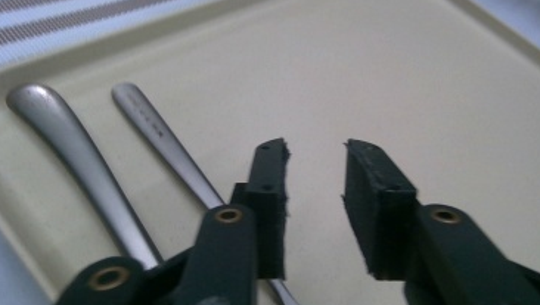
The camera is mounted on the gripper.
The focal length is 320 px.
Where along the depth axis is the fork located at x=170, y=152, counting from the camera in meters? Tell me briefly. I'd estimate 0.145 meters.
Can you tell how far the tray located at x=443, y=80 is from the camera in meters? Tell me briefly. Roughly 0.233 meters.
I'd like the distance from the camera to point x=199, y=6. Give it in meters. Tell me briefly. About 0.192 meters from the camera.
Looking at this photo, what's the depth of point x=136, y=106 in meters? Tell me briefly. About 0.154 meters.
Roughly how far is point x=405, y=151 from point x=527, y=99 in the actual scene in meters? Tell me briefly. 0.147 meters or so.
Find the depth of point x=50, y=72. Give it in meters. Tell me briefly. 0.149 meters or so.
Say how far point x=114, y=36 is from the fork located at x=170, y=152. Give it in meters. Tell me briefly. I'd say 0.070 meters.
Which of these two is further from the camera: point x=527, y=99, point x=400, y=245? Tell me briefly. Point x=527, y=99 is further.
